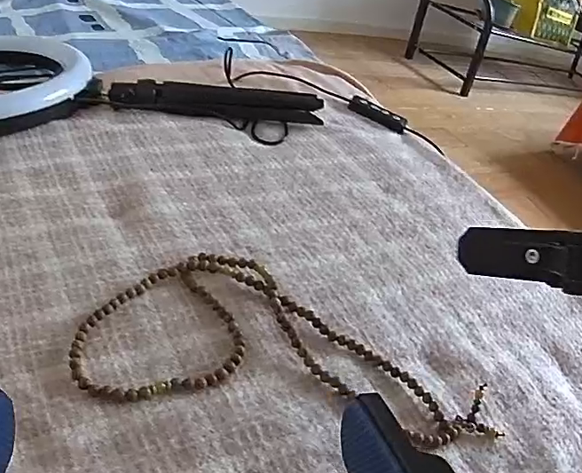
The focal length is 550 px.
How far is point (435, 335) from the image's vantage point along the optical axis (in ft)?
1.157

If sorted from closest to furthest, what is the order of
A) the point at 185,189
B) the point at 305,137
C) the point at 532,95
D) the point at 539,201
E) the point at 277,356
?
the point at 277,356
the point at 185,189
the point at 305,137
the point at 539,201
the point at 532,95

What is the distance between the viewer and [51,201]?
14.19 inches

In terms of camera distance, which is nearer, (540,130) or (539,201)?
(539,201)

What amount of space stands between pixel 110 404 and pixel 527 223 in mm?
1197

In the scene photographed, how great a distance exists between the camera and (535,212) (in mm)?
1293

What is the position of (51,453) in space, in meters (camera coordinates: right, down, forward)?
(-0.107, 0.101, 0.219)

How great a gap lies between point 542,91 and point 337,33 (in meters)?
0.996

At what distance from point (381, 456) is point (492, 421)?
0.813ft

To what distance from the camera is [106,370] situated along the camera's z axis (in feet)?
0.872

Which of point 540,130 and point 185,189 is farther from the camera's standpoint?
point 540,130

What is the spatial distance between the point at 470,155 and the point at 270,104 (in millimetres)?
1062

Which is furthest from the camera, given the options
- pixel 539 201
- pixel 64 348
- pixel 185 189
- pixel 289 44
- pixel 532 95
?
pixel 532 95

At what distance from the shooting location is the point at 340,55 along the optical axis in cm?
183.6

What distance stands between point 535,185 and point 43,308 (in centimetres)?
141.9

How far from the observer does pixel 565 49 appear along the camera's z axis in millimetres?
2137

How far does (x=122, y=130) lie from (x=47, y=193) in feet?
0.371

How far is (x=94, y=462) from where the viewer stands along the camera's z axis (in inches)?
8.78

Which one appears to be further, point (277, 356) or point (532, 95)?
point (532, 95)

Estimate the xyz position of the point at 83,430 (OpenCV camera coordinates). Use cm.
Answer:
(-9.5, 9.3, 23.4)

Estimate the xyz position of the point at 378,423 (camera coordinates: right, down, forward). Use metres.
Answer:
(0.018, 0.037, 0.104)

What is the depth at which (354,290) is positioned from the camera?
0.366 meters

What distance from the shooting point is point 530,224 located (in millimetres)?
1238
